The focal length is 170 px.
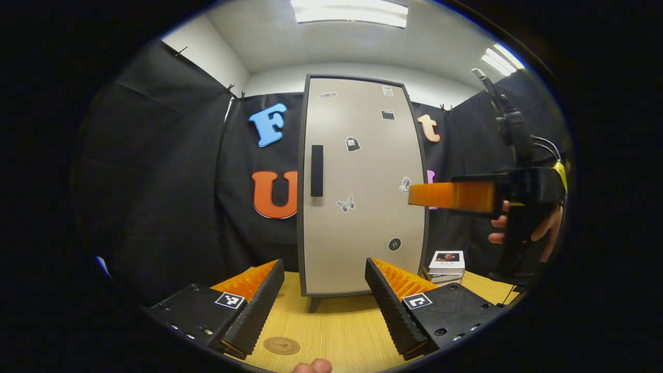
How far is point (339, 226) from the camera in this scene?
42.7 centimetres

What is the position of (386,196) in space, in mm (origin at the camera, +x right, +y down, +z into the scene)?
(157, 29, 442)

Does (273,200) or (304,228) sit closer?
(304,228)

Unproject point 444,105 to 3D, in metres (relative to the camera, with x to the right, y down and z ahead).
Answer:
(0.977, -0.790, 0.991)

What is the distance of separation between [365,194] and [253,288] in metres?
0.389

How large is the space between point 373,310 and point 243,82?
2387mm

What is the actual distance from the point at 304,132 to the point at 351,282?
0.520 metres

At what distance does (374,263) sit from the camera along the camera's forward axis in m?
0.135

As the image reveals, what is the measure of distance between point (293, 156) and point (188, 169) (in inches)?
23.80

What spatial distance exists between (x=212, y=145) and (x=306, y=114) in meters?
0.697

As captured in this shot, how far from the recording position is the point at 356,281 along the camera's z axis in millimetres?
416

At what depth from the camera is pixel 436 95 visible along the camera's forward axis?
1292 millimetres

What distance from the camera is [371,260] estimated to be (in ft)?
0.467

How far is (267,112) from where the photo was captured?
3.115ft

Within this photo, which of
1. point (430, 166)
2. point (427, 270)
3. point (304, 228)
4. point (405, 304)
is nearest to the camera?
point (405, 304)

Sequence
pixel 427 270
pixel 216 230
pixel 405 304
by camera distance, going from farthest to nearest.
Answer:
1. pixel 216 230
2. pixel 427 270
3. pixel 405 304

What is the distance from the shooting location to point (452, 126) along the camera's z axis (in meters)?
0.928

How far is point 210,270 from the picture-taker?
67.5 cm

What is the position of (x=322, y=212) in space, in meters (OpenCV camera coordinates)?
(-0.018, 0.074, 0.429)

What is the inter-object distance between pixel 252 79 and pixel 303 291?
88.58 inches

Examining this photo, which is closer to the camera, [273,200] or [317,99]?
[317,99]

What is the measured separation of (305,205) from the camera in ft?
1.400

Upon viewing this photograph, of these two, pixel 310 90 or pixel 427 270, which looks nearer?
pixel 310 90
